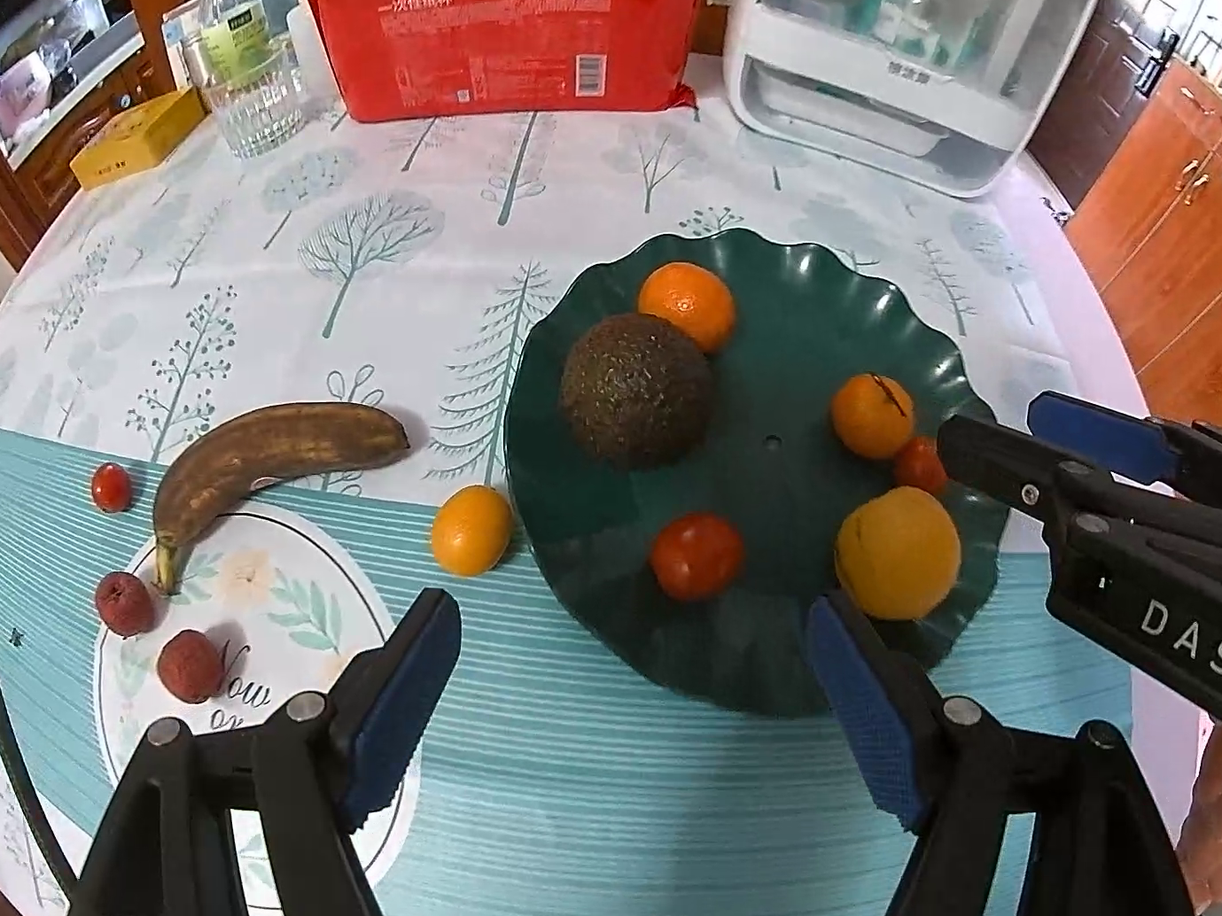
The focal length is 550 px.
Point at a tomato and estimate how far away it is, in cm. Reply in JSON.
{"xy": [696, 555], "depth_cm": 19.5}
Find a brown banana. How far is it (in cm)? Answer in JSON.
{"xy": [268, 454], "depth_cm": 20.1}
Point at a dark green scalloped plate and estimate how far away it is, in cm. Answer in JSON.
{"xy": [818, 334], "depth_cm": 27.2}
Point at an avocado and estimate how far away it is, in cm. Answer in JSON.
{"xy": [635, 392], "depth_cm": 19.3}
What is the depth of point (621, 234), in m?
0.31
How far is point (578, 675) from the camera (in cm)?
20.2
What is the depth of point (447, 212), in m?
0.31
